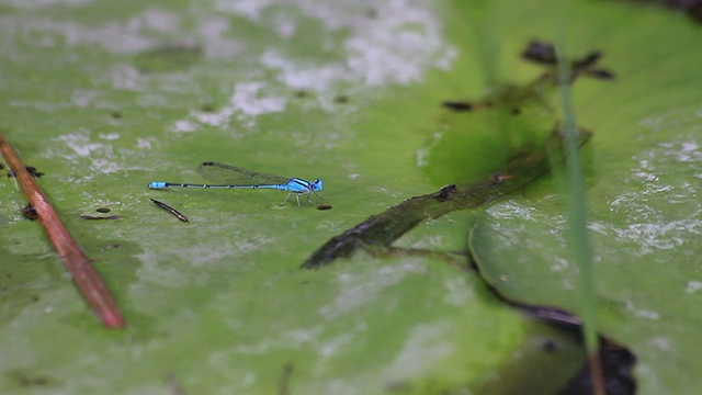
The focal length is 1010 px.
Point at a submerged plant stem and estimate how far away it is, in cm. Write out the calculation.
Location: (443, 202)
Edge pixels: (303, 263), (588, 138)
Apparent span = sqrt((588 - 303)^2 + (263 - 138)^2) = 311 px
True span: about 6.4 cm
Depth = focal length * true span / apparent span = 1010 * 6.4 / 311 = 20.8 cm
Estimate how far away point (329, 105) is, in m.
0.252
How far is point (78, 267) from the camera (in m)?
0.189
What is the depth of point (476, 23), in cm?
28.6
